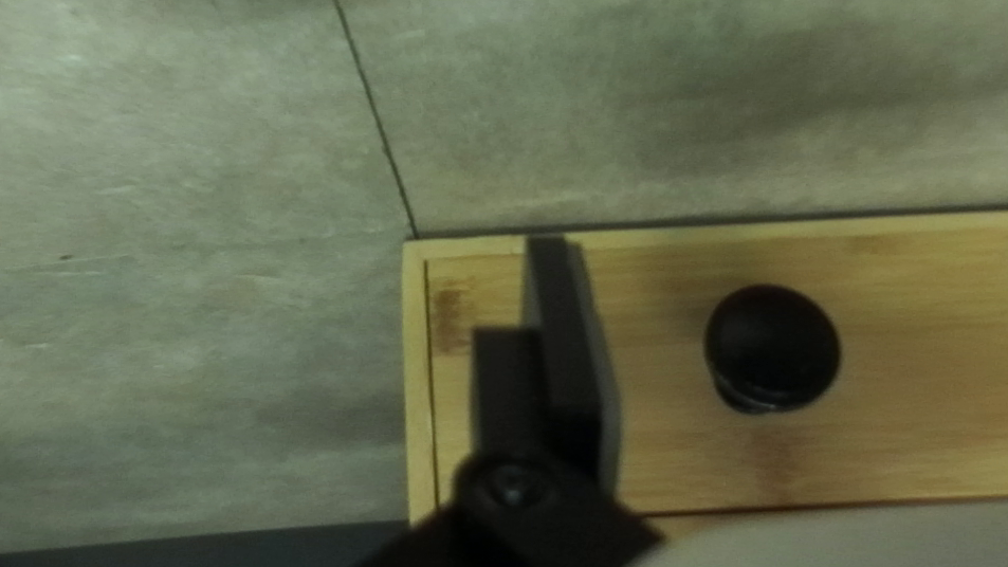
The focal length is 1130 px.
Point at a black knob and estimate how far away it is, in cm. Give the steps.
Location: (771, 339)
Edges: (706, 354), (837, 341)
Size in pixels = √((837 - 706)² + (354 - 341)²) = 132 px
Real size ≈ 3.0 cm
Depth = focal length × real size / size in pixels = 1130 × 3.0 / 132 = 25.7 cm
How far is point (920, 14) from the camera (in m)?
0.23
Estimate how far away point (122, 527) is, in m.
0.56
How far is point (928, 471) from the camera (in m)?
0.27
